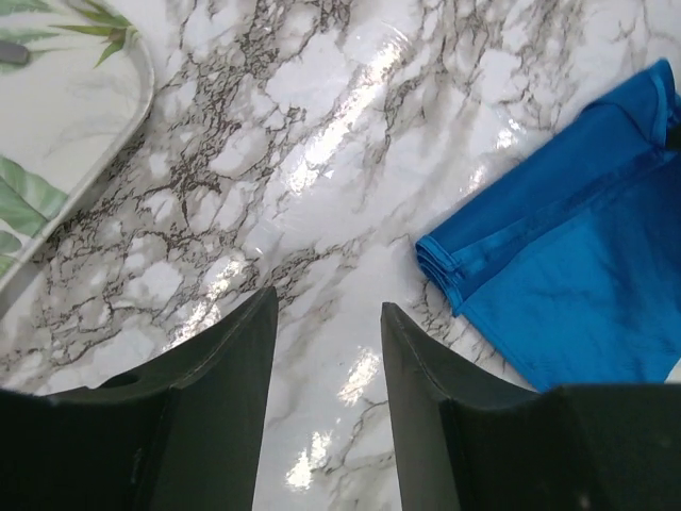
[request] What's the distance between the leaf-printed tray seen at (64, 118) and the bright royal-blue cloth napkin seen at (575, 266)? I need it in cm.
[reply] The bright royal-blue cloth napkin seen at (575, 266) lies at a distance from the leaf-printed tray seen at (64, 118) of about 33.6 cm.
[request] How far does the camera sit from the bright royal-blue cloth napkin seen at (575, 266)? I need it in cm.
[reply] The bright royal-blue cloth napkin seen at (575, 266) appears at a camera distance of 29.0 cm.
[request] Depth comparison between the point at (289, 97) and the point at (664, 179): which is farther?
[reply] Of the pair the point at (289, 97) and the point at (664, 179), the one farther out is the point at (664, 179).
[request] I need to know which of the leaf-printed tray seen at (64, 118) and the point at (424, 84) is farther from the camera.
[reply] Comparing how far the leaf-printed tray seen at (64, 118) and the point at (424, 84) are from the camera, the farther is the point at (424, 84).
[request] Work out how much farther the point at (567, 97) lies from the camera than the point at (66, 224) does. I need it in cm.
[reply] The depth of the point at (567, 97) exceeds that of the point at (66, 224) by 7.1 cm.
[request] Give the depth of the point at (544, 443) relative to the camera. I need it in cm.
[reply] Seen from the camera, the point at (544, 443) lies at a depth of 3.4 cm.
[request] How far does the point at (361, 401) lie from the point of view of this shot? I need it in cm.
[reply] The range from the camera to the point at (361, 401) is 26.2 cm.
[request] The point at (664, 179) is how far from the point at (289, 97)? I need it in cm.
[reply] The straight-line distance between the point at (289, 97) and the point at (664, 179) is 28.4 cm.
